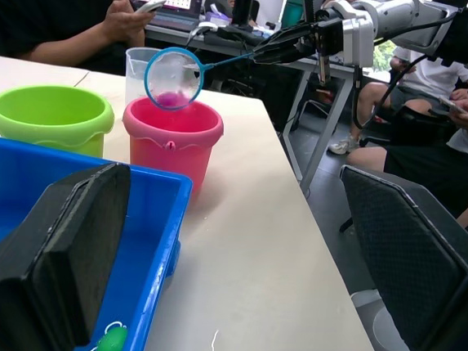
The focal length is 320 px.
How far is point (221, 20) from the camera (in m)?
1.429
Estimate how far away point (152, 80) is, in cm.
36.9
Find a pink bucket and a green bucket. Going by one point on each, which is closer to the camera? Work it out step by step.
Pink bucket: at (174, 141), depth ≈ 32.4 cm
Green bucket: at (65, 118), depth ≈ 38.3 cm
Depths: 32.4 < 38.3
Closer: pink bucket
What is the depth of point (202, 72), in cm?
37.5
